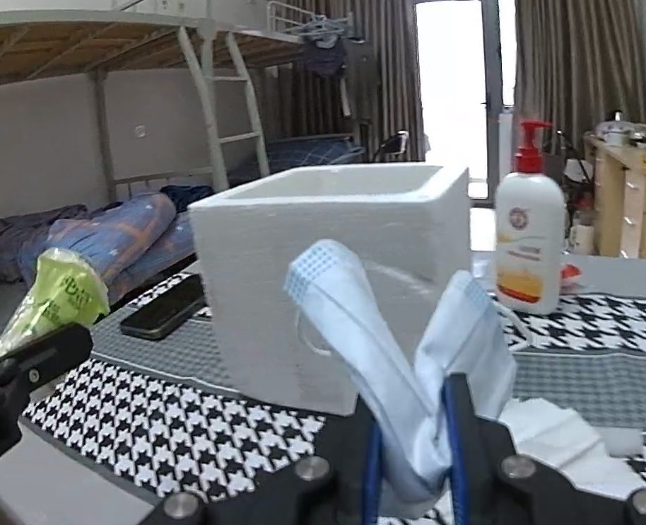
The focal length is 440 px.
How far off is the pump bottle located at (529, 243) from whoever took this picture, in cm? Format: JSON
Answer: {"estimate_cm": 38.4}
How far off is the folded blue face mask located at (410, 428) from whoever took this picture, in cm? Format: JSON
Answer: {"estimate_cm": 9.4}
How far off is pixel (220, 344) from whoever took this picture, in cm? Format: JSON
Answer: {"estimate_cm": 33.3}
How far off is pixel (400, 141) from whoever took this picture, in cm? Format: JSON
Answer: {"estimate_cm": 285.4}
